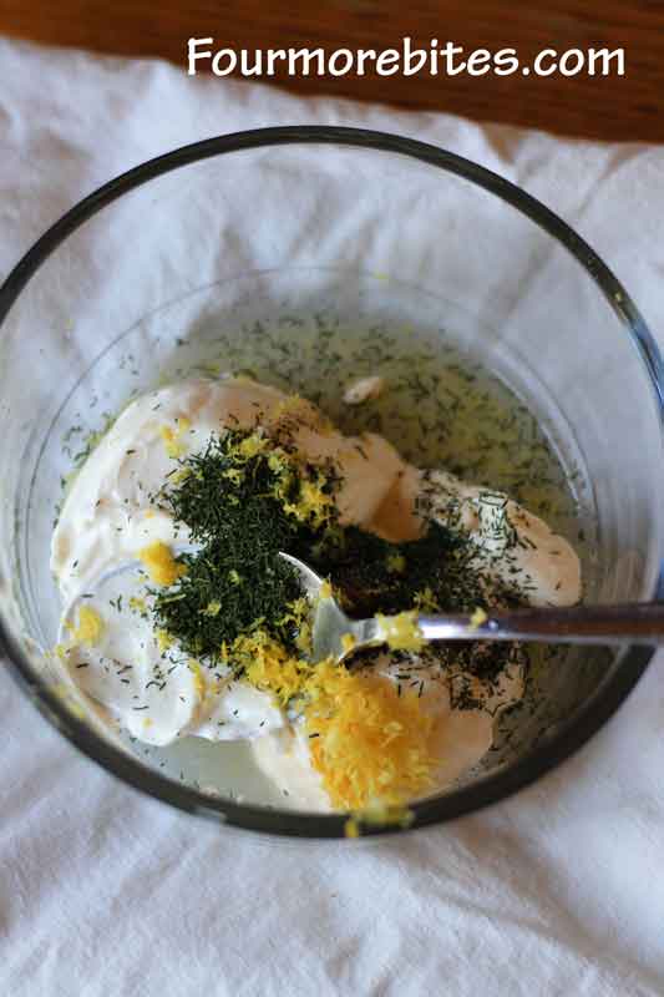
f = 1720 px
Between the white creamy sauce located at column 361, row 501 and the green herb pile located at column 270, row 525, what's the distance?
Answer:
Just about 2.7 cm.
What's the 3D distance the spot at column 598, row 828 to the spot at column 256, row 109?
Answer:
Just about 18.9 cm.
Guess how far the white creamy sauce located at column 361, row 501 is from the lens.
Answer:
38.4 cm or so.
What's the distance from my viewpoint to the green herb pile located at column 270, row 525?
Answer:
36.7 cm, roughly.
What is the depth value of the spot at column 390, row 753?
Answer:
Around 35.3 cm.
